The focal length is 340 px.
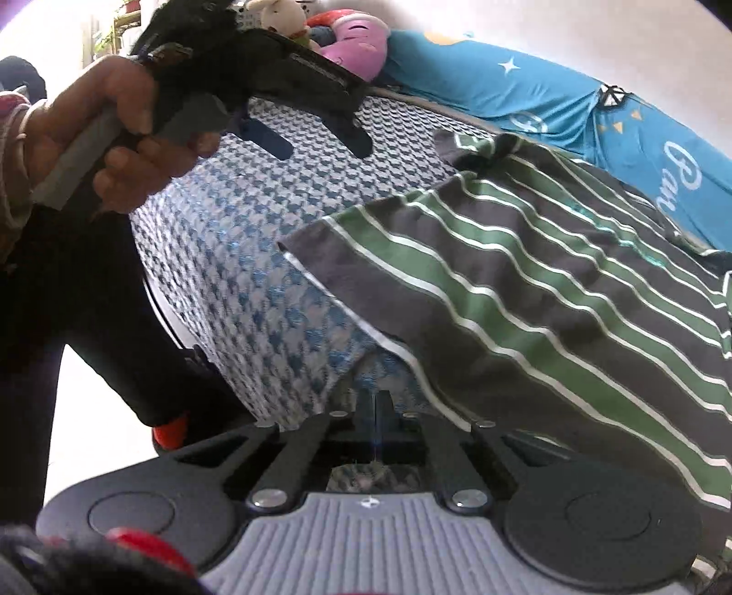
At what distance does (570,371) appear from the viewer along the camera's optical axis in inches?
7.12

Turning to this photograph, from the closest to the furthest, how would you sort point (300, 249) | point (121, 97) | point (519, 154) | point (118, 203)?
point (121, 97)
point (118, 203)
point (300, 249)
point (519, 154)

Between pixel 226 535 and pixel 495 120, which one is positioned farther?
pixel 495 120

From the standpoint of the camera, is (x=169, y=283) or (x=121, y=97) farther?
(x=169, y=283)

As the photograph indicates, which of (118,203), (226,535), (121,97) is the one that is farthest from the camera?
(118,203)

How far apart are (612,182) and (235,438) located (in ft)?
1.72

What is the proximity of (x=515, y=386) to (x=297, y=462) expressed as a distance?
146 millimetres

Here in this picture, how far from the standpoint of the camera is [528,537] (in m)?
0.04

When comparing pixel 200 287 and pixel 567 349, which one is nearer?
pixel 567 349

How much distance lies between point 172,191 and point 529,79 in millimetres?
602

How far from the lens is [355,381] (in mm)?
191

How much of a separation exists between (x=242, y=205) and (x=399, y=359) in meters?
0.22

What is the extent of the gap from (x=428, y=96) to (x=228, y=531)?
752mm

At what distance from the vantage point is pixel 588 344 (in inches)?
7.79

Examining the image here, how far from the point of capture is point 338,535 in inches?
1.85

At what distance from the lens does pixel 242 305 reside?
9.87 inches

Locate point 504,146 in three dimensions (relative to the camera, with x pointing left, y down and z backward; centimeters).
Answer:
(-16.7, -21.0, -36.0)

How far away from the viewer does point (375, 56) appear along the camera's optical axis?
532 millimetres

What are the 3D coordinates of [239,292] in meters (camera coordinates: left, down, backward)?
(0.102, -0.019, -0.255)

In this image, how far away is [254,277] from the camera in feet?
0.81

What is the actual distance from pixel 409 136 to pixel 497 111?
0.22 meters

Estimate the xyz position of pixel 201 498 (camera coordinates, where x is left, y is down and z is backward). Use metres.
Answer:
(0.031, 0.033, -0.051)

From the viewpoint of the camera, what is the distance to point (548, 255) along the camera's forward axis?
10.64 inches
